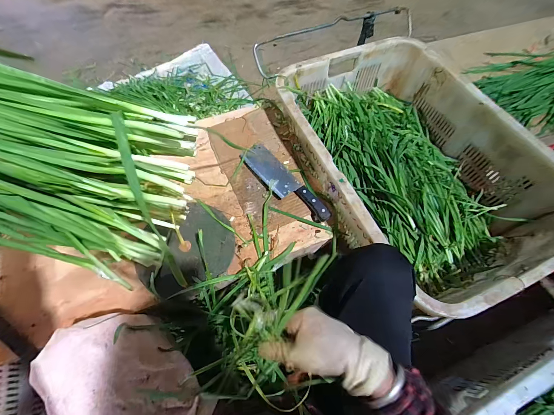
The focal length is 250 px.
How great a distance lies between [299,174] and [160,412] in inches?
19.82

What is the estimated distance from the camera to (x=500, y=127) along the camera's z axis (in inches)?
23.59

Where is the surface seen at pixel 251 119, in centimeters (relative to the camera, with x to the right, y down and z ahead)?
(-7.0, -24.3, 70.5)

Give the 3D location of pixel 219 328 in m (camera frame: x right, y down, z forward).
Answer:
(-0.118, 0.247, 0.520)

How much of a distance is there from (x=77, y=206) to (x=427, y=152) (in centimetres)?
75.3

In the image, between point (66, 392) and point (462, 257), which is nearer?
point (66, 392)

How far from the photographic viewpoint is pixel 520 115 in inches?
26.76

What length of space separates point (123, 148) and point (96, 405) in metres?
0.341

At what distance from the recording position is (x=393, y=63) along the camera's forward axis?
77.9 cm

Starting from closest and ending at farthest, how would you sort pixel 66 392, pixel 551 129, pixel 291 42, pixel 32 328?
pixel 66 392 → pixel 32 328 → pixel 551 129 → pixel 291 42

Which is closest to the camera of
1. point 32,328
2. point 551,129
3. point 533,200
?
point 32,328

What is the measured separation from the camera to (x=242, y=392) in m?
0.337

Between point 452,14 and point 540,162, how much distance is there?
114.2 cm

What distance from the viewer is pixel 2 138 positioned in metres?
0.200

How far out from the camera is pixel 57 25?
4.214ft

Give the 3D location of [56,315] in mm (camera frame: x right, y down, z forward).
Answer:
(-421, 206, 485)

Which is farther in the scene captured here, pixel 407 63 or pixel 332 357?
pixel 407 63

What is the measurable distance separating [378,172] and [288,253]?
0.992 ft

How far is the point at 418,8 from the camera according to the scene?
133.2 cm

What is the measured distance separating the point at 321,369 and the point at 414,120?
0.706 m

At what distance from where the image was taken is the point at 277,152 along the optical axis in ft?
2.138

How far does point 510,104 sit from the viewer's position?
0.682 m

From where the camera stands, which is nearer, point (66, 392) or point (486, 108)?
point (66, 392)
